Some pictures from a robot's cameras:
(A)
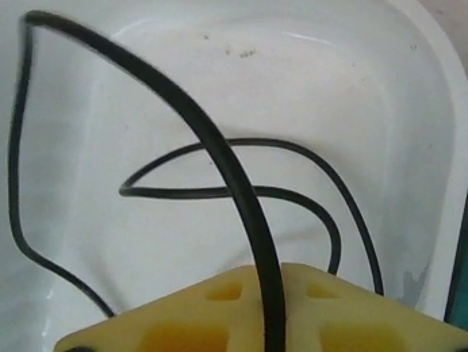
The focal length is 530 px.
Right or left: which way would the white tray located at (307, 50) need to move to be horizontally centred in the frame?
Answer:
left
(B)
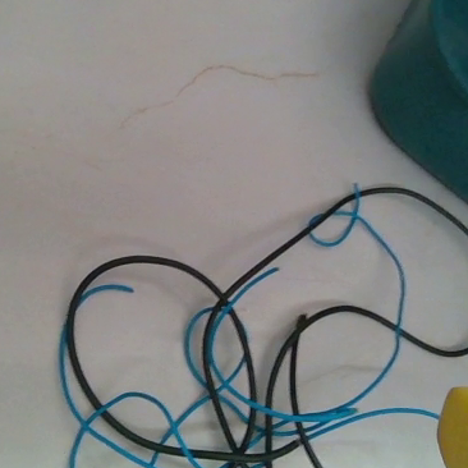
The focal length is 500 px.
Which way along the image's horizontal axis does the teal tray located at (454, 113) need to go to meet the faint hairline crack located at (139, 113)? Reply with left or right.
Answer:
left
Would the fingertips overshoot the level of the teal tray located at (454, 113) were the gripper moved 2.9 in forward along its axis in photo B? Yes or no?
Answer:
no
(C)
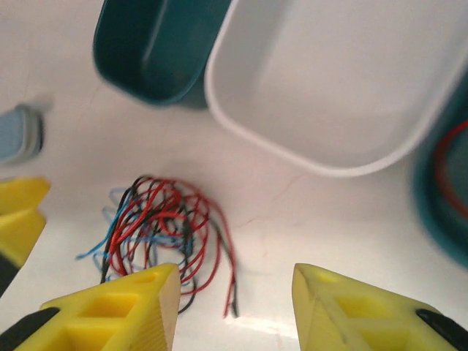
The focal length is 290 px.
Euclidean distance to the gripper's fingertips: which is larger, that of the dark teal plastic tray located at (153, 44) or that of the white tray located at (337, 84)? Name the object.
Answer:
dark teal plastic tray
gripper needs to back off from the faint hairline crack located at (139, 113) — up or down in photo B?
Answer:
down
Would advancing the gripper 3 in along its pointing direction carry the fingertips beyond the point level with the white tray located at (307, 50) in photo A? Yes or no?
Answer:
no
